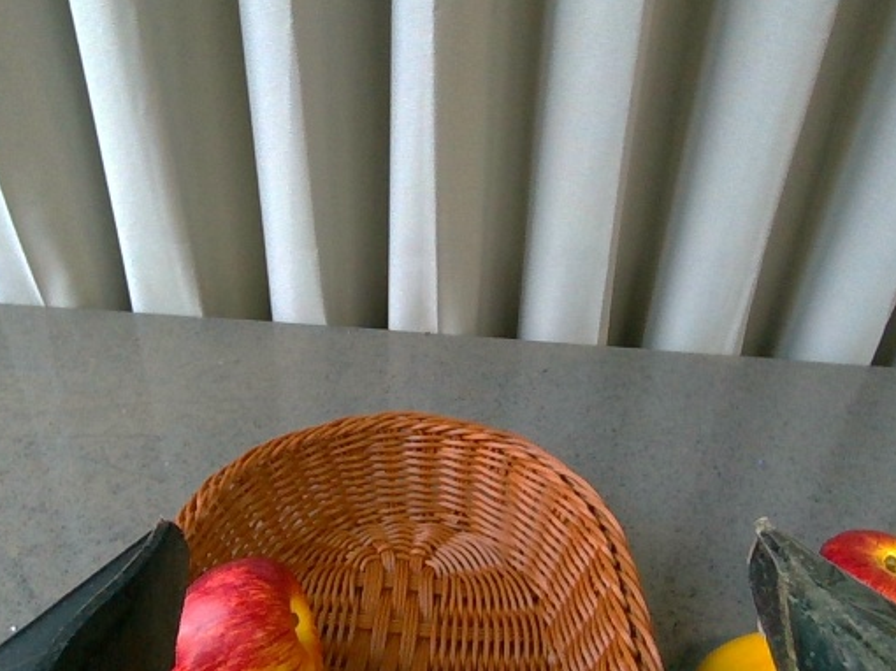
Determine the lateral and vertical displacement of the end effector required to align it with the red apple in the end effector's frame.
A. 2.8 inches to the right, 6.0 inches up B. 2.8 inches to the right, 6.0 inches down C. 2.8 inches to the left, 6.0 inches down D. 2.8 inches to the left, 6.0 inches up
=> C.
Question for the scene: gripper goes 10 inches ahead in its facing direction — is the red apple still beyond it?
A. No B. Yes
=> A.
